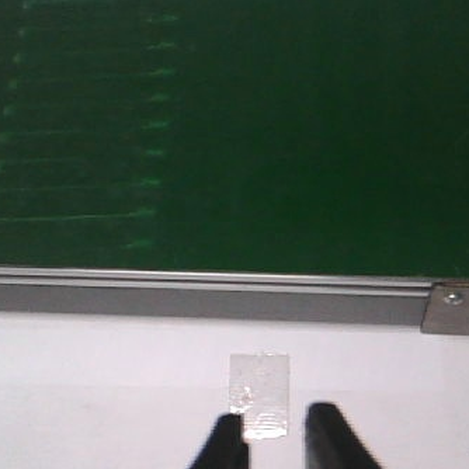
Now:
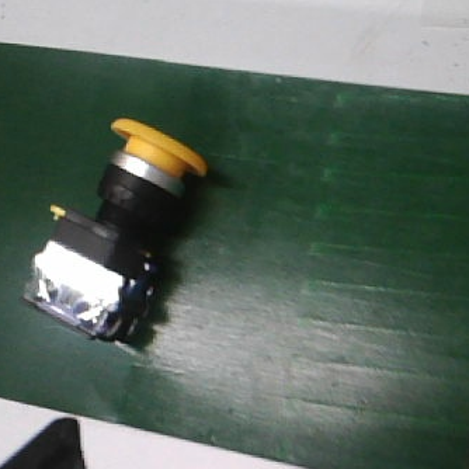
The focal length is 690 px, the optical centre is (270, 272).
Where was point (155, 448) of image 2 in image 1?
[53, 339]
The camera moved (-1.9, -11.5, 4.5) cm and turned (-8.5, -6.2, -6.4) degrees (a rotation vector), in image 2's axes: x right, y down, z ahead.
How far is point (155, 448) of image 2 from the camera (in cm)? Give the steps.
Match in image 1: (53, 339)
Lens distortion: small
With the camera's turn undone = (53, 339) rotated by (8.5, 6.2, 6.4) degrees = (133, 216)
Shift in y = 216 - 448 = -232 px
Pixels from centre = 216 - 272 = -56 px
Depth = (focal length * move down - pixels from centre * move ahead) / shift = (690 * (-11.5) - (-56) * 4.5) / (-232) = (-7935 - (-252)) / (-232) = -7683 / (-232) = 33.1 cm
